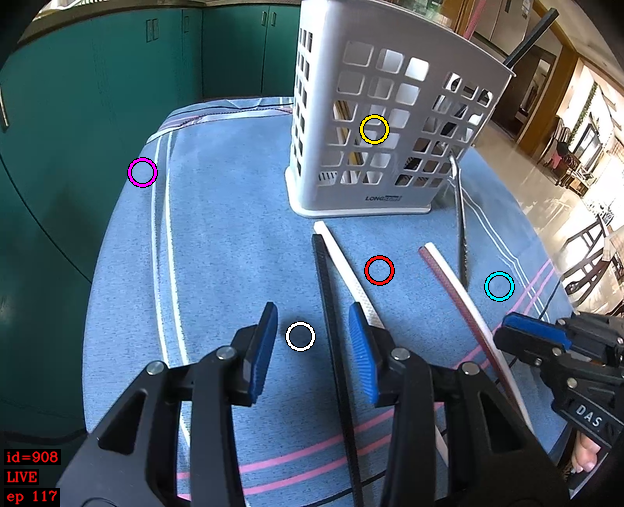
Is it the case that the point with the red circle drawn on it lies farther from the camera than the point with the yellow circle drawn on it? Yes
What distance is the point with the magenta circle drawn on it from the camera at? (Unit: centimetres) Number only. 18.4
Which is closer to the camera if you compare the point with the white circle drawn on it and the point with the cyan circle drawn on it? point with the white circle drawn on it
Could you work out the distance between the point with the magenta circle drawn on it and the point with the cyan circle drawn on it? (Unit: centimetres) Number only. 35.9
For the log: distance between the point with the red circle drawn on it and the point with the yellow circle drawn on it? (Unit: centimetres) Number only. 9.4
